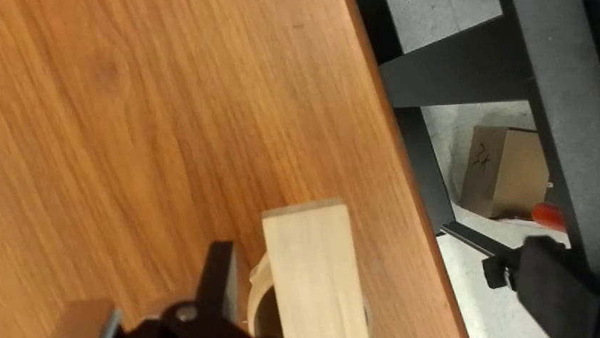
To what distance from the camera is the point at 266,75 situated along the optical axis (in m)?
0.26

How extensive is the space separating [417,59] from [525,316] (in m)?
0.67

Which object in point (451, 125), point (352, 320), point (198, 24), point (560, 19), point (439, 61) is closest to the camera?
point (352, 320)

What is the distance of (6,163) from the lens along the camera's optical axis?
252mm

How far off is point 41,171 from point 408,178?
181 mm

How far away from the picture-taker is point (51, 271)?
0.26 metres

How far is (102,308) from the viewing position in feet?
0.36

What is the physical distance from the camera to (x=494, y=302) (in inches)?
43.61

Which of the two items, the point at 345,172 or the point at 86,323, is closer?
the point at 86,323

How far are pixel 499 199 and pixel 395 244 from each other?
29.75 inches

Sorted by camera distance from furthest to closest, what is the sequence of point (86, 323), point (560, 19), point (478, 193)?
point (478, 193), point (560, 19), point (86, 323)

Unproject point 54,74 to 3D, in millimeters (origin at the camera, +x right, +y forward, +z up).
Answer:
(-116, 250, 44)

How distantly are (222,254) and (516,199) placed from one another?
2.987 feet

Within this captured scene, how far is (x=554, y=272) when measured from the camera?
14.2cm

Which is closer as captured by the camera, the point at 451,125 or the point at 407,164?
the point at 407,164

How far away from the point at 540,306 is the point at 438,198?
97.2 cm

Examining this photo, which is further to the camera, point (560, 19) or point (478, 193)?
point (478, 193)

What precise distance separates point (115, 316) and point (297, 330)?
8.3 centimetres

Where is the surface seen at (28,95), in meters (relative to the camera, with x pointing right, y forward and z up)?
(-0.129, 0.250, 0.035)

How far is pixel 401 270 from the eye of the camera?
269 mm

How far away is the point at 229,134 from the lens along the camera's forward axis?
0.844ft

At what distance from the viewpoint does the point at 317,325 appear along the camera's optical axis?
179 millimetres

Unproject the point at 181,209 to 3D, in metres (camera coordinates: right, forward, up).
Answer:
(-0.059, 0.259, -0.020)
